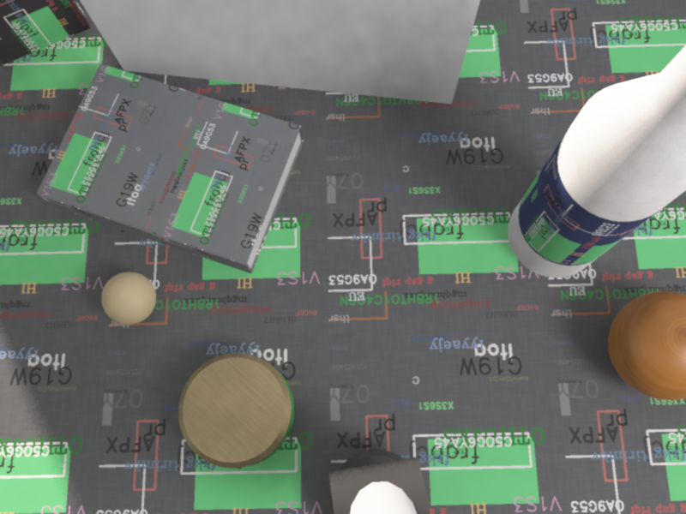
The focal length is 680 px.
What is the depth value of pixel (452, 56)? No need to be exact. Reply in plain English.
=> 54 centimetres or so.
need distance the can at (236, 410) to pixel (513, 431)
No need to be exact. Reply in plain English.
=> That's roughly 22 centimetres.
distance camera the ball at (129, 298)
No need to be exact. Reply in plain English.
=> The ball at (129, 298) sits about 53 centimetres away.
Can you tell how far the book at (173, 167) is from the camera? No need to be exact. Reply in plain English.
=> 57 centimetres, roughly.
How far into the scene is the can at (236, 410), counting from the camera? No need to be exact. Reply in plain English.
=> 51 centimetres, roughly.
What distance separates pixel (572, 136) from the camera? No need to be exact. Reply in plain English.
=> Roughly 41 centimetres.
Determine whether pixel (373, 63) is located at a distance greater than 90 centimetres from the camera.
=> no
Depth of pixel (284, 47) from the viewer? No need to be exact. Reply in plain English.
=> I'd say 56 centimetres.
